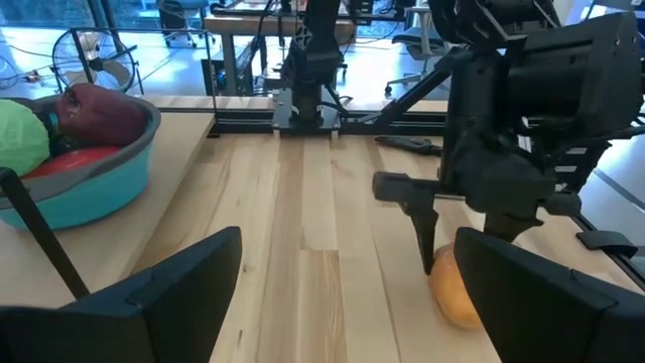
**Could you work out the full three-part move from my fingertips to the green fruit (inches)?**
10.6 in left, 0.2 in up, 7.0 in forward.

